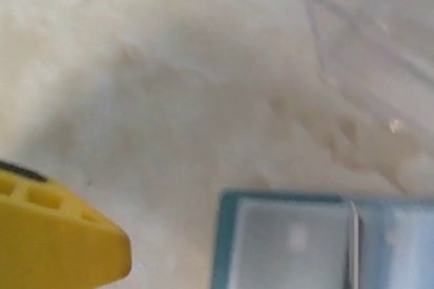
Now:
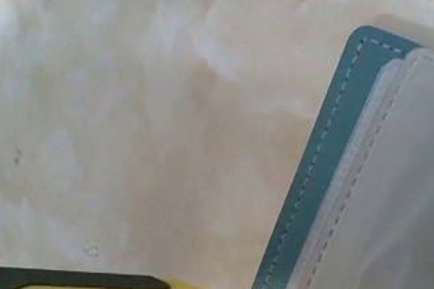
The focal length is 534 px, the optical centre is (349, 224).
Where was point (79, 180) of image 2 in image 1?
[142, 215]
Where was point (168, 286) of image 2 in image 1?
moved
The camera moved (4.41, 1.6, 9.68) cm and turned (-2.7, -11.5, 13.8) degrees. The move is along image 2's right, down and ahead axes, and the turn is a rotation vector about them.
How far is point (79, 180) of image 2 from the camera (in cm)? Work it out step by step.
In image 1: (142, 215)
Lens distortion: small
With the camera's turn undone = (142, 215) rotated by (2.7, 11.5, -13.8) degrees = (258, 226)
Disparity in x = 258 - 79 = 179 px
Pixels from centre = 258 - 349 = -91 px
Depth = (focal length * move right - pixels from centre * move ahead) / disparity = (534 * 4.41 - (-91) * 9.68) / 179 = (2354.94 - (-880.88)) / 179 = 3235.82 / 179 = 18.1 cm
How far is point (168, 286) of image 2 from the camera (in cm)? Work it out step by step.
In image 1: it moved, so can't triangulate
Depth ~ 11.0 cm
